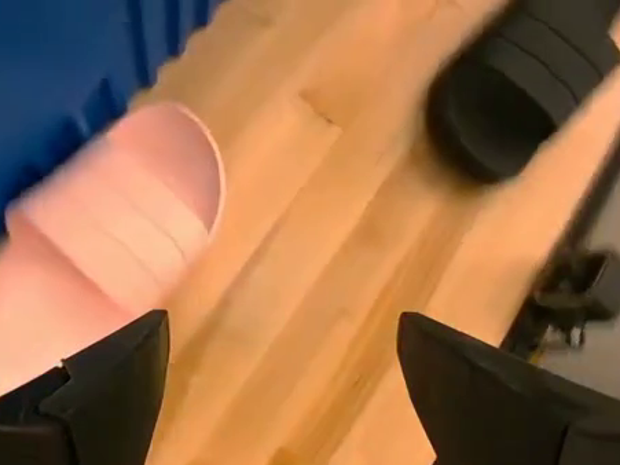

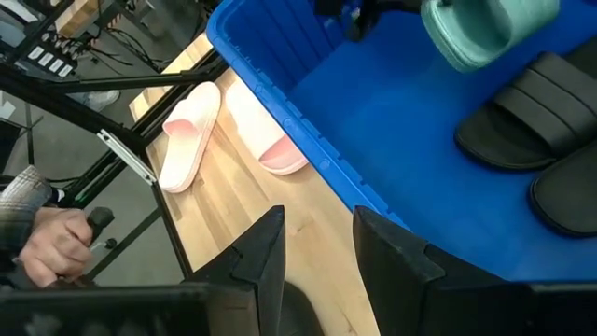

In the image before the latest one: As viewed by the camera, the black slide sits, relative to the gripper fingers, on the right.
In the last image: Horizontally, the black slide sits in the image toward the right.
